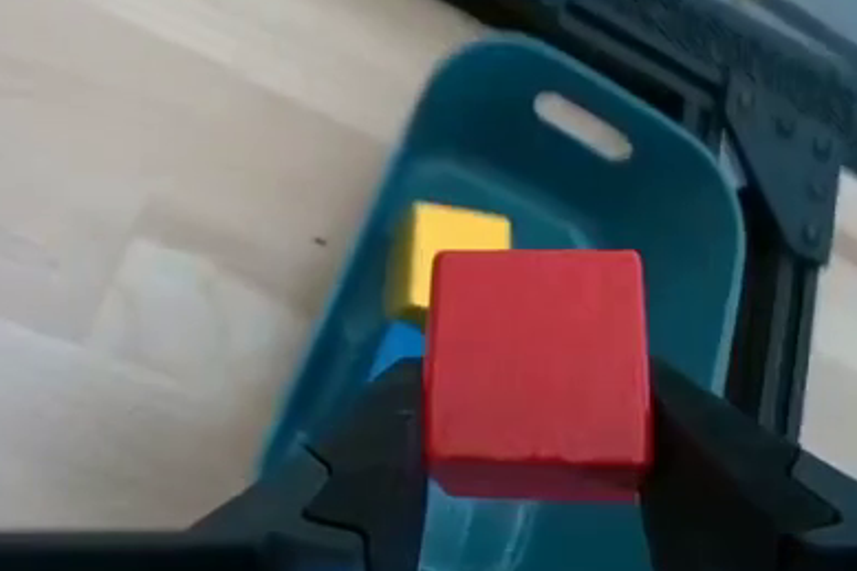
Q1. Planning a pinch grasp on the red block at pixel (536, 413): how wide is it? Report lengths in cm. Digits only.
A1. 2.8

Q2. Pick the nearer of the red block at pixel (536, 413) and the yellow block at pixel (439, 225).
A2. red block

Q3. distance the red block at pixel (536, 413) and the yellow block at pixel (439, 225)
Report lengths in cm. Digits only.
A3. 11.8

